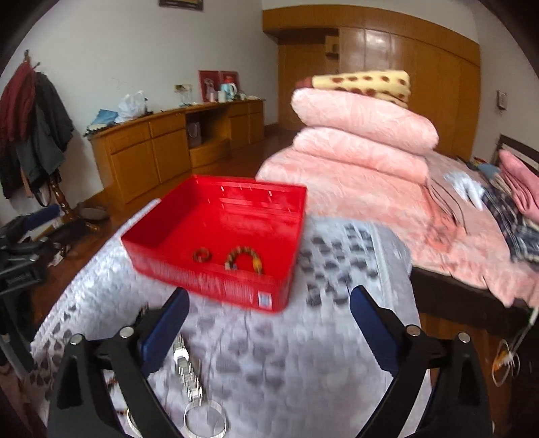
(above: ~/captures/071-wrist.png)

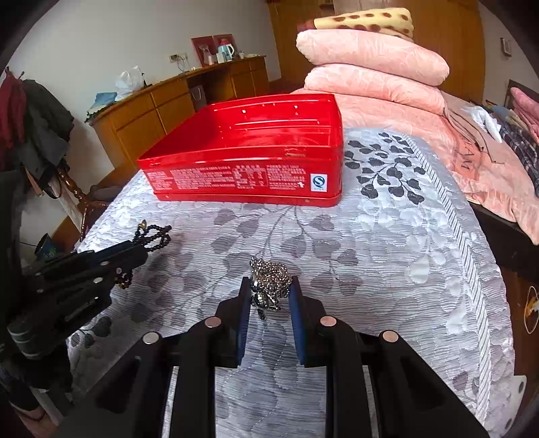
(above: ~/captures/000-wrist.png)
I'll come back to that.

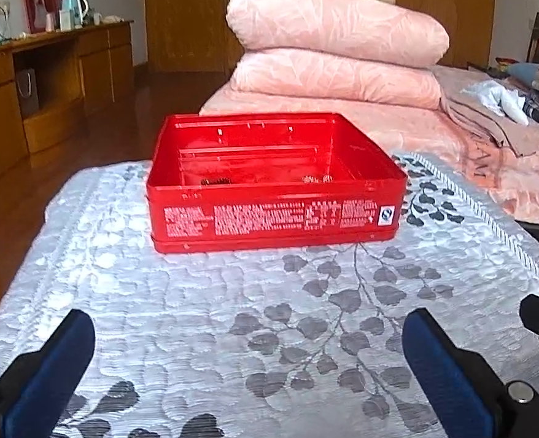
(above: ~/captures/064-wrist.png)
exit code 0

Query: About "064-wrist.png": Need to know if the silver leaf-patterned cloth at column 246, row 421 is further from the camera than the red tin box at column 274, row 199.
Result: No
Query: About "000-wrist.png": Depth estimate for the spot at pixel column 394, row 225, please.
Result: 18 centimetres
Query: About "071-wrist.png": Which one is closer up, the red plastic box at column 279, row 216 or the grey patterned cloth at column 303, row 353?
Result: The grey patterned cloth
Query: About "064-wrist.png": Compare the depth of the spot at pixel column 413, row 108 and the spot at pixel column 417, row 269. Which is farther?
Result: The spot at pixel column 413, row 108
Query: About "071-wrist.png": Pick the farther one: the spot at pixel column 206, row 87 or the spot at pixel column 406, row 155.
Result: The spot at pixel column 206, row 87
